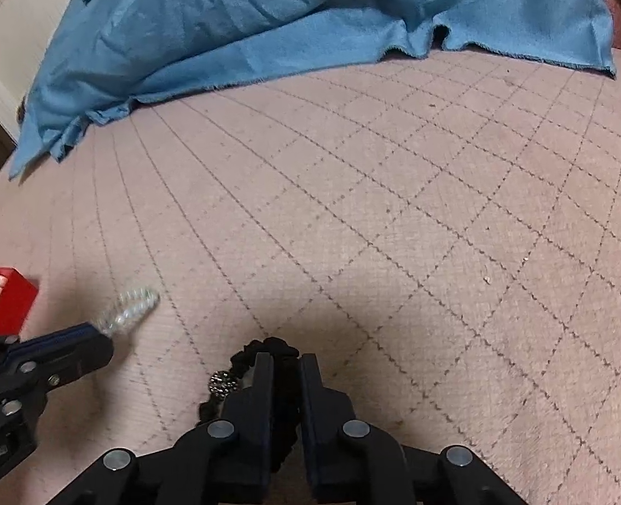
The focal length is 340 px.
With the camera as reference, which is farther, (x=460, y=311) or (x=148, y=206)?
(x=148, y=206)

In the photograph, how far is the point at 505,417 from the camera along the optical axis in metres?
0.101

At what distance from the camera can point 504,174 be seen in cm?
17.0

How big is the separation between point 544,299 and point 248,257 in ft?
0.501

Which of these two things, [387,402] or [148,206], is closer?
[387,402]

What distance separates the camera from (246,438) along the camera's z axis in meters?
0.073

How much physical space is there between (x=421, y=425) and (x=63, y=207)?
0.391m

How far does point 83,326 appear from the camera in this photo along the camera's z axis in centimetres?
13.6

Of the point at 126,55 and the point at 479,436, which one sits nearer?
the point at 479,436

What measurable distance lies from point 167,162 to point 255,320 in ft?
0.633

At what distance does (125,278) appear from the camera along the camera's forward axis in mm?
199

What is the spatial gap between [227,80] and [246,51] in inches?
1.73

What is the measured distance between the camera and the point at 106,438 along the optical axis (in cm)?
13.1

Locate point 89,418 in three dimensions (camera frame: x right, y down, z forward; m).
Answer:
(-0.122, 0.092, 0.140)

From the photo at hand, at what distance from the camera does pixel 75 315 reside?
0.192 meters

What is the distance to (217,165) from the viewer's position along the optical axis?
246 millimetres

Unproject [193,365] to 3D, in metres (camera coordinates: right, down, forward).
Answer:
(-0.056, 0.054, 0.150)
